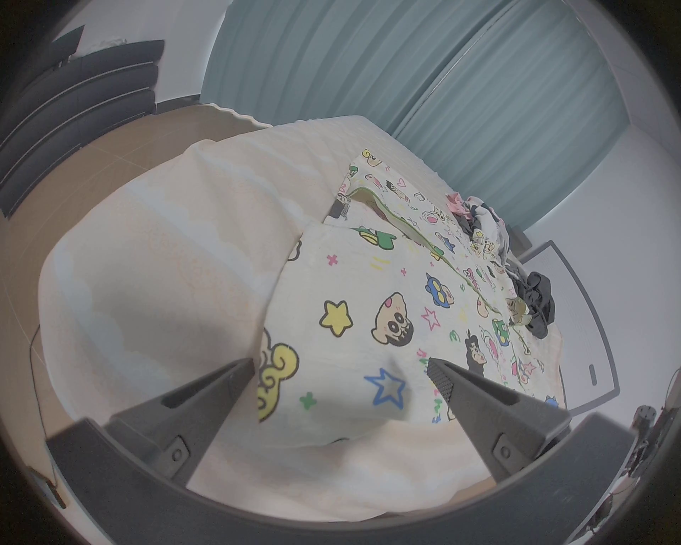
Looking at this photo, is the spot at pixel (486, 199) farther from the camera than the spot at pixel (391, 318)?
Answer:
Yes.
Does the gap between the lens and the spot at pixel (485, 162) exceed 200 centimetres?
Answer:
No.
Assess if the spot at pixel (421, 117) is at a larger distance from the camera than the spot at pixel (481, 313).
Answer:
Yes.
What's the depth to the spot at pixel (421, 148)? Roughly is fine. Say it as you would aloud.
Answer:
One hundred sixteen centimetres.
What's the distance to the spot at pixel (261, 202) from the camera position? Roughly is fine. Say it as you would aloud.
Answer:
Fourteen centimetres.
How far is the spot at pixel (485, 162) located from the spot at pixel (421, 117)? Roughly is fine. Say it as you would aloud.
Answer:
Sixty-four centimetres.
